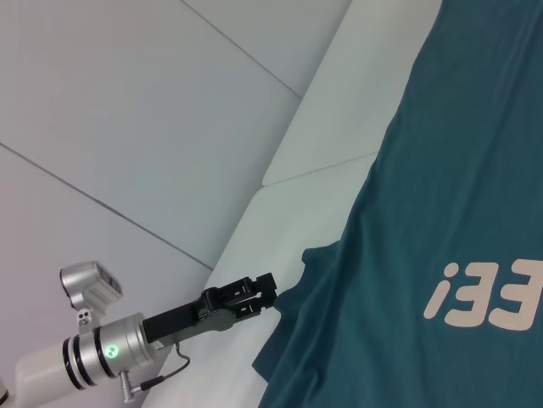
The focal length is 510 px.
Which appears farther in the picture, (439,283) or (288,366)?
(288,366)

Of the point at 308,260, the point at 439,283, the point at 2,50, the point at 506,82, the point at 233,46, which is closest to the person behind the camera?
the point at 439,283

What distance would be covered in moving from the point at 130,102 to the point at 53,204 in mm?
211

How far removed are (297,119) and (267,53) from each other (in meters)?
0.139

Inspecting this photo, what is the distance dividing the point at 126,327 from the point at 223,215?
43.4 cm

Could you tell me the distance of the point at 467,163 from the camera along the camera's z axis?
488 mm

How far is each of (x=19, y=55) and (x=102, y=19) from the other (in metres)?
0.144

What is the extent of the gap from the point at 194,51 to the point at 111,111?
18.5 cm

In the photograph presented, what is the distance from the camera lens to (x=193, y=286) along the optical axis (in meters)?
0.944

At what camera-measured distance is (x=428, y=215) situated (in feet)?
1.623

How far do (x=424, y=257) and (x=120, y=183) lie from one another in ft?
1.913

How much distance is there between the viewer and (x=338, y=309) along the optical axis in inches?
20.66

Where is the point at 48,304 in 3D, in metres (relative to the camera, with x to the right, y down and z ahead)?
(-0.370, 0.159, 0.843)

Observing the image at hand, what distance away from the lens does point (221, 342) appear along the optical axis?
2.386ft

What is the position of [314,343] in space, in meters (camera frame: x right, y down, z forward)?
(0.038, 0.137, 0.517)

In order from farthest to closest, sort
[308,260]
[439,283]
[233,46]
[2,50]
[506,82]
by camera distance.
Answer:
[233,46]
[2,50]
[308,260]
[506,82]
[439,283]

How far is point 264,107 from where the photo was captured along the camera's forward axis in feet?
3.245

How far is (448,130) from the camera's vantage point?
54.2 cm

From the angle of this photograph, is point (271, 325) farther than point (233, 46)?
No

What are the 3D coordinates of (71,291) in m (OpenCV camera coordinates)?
(-0.223, 0.092, 0.564)

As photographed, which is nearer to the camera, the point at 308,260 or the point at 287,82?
the point at 308,260

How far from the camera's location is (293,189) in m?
0.804

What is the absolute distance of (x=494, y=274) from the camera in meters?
0.391
